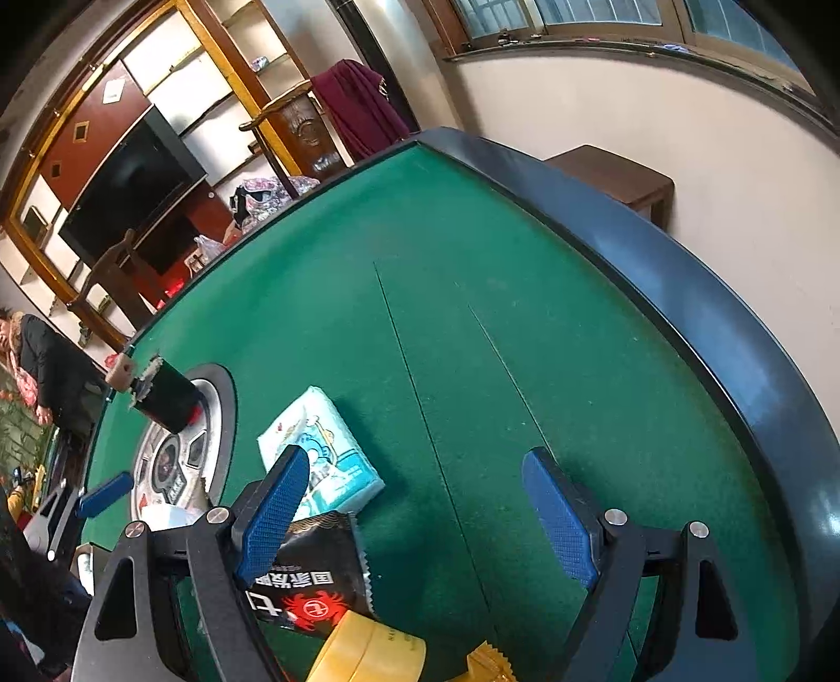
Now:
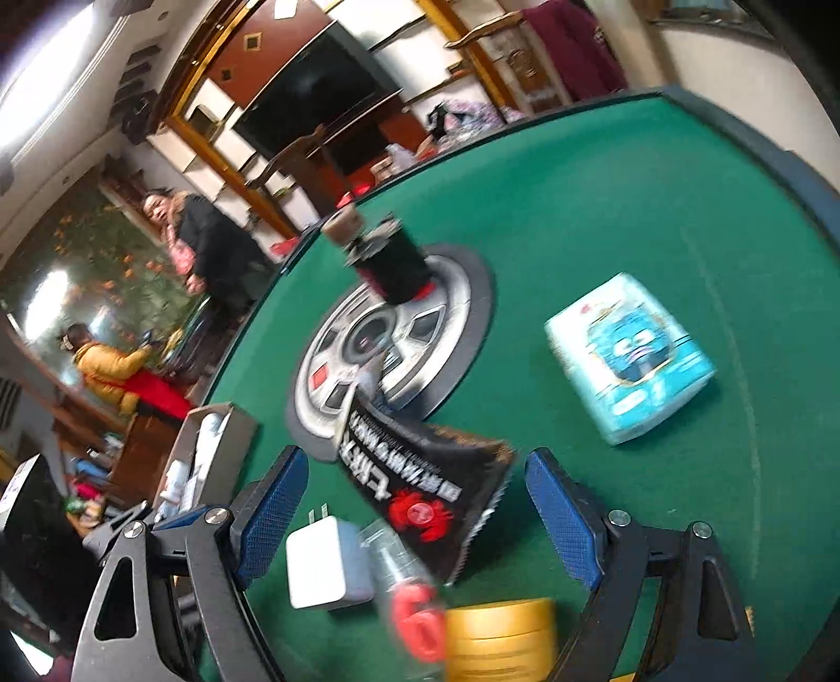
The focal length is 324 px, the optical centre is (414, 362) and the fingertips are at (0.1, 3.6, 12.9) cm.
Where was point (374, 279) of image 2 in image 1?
[154, 416]
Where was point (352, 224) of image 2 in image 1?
[125, 372]
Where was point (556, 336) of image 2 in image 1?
[262, 453]
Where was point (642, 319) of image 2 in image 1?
[313, 437]
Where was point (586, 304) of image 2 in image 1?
[280, 422]
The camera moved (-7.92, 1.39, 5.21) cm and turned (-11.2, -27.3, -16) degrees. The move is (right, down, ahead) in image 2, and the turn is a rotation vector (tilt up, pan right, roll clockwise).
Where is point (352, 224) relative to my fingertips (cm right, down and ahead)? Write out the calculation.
Same point in image 1: (125, 372)
Lens distortion: too large to triangulate
Depth ≈ 23.9 cm
Right of the camera ≈ -5.0 cm
Down from the camera ≈ -11.0 cm
Offset = (right, down, depth) - fingertips = (-5.0, -11.0, 23.9) - (0.1, 3.6, 12.9) = (-5.1, -14.6, 11.0) cm
Would the fingertips close on that exact spot? no
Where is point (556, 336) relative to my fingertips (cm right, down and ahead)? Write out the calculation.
Same point in image 1: (262, 453)
Lens distortion: too large to triangulate
Depth ≈ 15.5 cm
Right of the camera ≈ 7.3 cm
Down from the camera ≈ -1.3 cm
Offset = (right, down, depth) - fingertips = (7.3, -1.3, 15.5) - (0.1, 3.6, 12.9) = (7.2, -4.9, 2.6) cm
Would the fingertips close on that exact spot? no
